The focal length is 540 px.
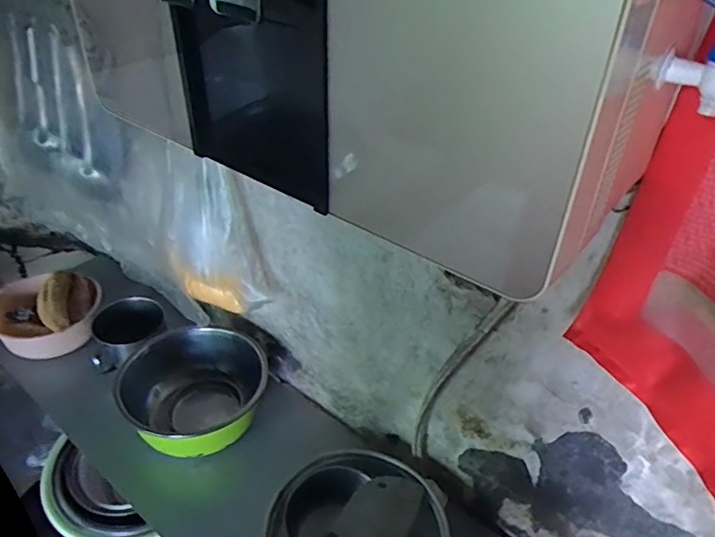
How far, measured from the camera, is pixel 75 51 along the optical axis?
1.135m

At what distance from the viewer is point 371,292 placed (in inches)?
32.16

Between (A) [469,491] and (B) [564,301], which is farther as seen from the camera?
(A) [469,491]

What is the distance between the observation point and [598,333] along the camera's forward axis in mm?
554

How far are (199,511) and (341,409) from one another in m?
0.305

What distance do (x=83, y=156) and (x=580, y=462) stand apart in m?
1.165

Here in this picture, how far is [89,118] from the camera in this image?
109.4cm

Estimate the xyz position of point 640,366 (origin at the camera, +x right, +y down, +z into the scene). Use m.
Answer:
(0.272, 0.094, 0.518)

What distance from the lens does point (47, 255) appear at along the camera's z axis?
1454 mm

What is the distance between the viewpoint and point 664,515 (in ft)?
2.084

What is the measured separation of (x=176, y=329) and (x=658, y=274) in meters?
0.847

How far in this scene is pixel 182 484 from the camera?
960 millimetres

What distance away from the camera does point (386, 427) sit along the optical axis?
3.038 feet

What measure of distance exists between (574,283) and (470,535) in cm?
48.9

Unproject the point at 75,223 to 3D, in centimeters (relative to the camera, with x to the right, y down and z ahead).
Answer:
(-65.7, -10.5, 125.4)

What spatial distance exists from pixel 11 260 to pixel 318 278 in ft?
3.553

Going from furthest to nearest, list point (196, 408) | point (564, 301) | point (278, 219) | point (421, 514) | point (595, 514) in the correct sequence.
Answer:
point (196, 408) > point (278, 219) > point (421, 514) > point (595, 514) > point (564, 301)

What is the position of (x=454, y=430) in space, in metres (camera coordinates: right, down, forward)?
(0.147, 0.245, 0.816)

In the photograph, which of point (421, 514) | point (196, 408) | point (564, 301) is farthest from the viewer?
point (196, 408)

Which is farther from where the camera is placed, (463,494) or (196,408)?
(196,408)

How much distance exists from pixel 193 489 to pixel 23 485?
0.574m

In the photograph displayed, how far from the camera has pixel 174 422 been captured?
1015mm

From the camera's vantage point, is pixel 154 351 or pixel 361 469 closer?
pixel 361 469
